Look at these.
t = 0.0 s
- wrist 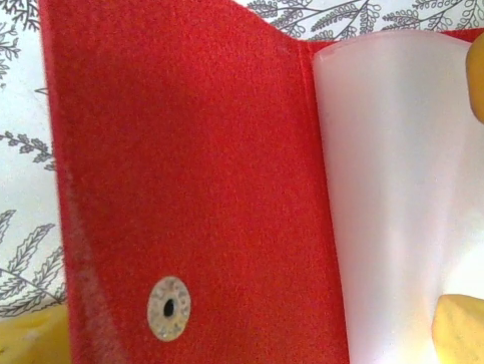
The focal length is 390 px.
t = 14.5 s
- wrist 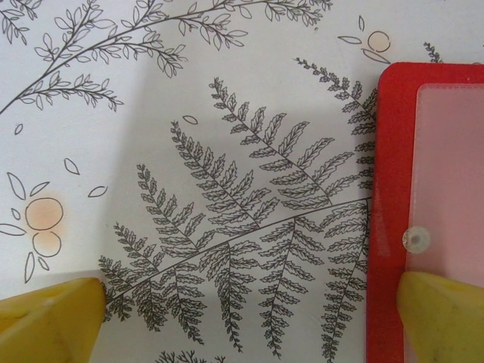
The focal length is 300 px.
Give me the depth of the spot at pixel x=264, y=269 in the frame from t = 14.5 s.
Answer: The depth is 96 mm.
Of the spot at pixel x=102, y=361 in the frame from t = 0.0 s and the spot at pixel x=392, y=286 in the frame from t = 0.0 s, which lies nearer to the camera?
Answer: That would be the spot at pixel x=102, y=361 in the frame from t = 0.0 s.
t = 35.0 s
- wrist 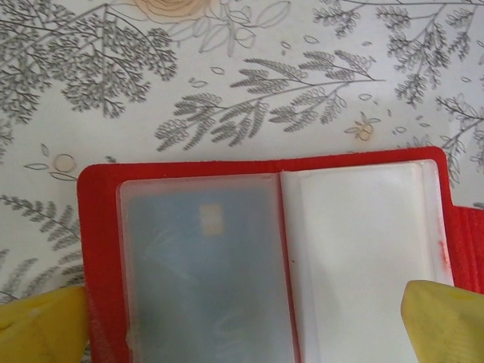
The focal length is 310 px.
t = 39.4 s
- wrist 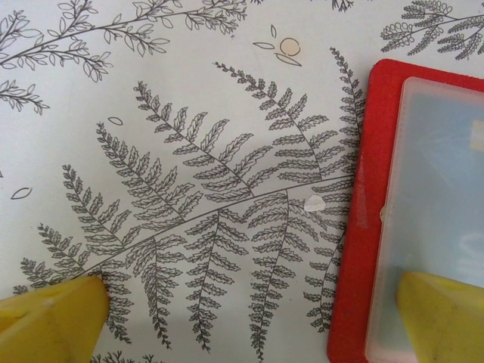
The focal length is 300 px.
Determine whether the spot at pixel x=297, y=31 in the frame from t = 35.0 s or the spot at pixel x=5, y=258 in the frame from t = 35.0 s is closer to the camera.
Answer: The spot at pixel x=5, y=258 in the frame from t = 35.0 s, by the look of it.
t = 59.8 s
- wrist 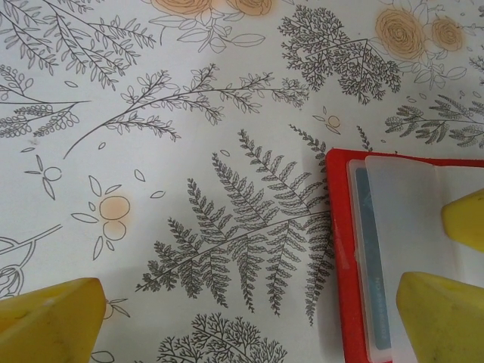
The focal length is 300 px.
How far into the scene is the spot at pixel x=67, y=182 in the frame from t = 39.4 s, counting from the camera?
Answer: It's roughly 99 mm from the lens.
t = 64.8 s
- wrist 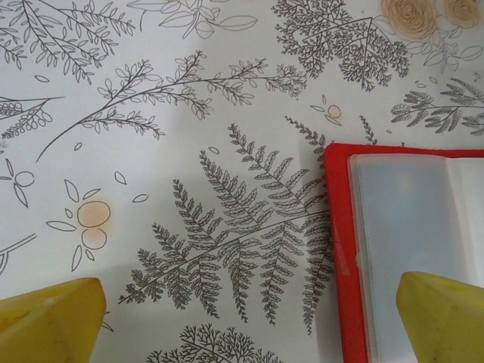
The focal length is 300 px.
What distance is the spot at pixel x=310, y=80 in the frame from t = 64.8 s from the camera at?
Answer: Its depth is about 156 mm.
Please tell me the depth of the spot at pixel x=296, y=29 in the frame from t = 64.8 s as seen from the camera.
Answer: Roughly 160 mm from the viewpoint.
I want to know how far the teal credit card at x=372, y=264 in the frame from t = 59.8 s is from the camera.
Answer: 144 mm or so.
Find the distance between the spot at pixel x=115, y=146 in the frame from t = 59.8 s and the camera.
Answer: 138 mm.
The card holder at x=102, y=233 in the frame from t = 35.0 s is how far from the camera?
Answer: Approximately 111 mm.
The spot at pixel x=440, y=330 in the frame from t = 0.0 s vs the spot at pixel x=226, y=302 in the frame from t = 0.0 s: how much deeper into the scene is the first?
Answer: Around 26 mm deeper.
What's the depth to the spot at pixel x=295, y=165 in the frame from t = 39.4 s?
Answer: The spot at pixel x=295, y=165 in the frame from t = 39.4 s sits about 104 mm away.
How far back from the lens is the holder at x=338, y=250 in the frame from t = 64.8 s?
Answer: 130 mm or so.
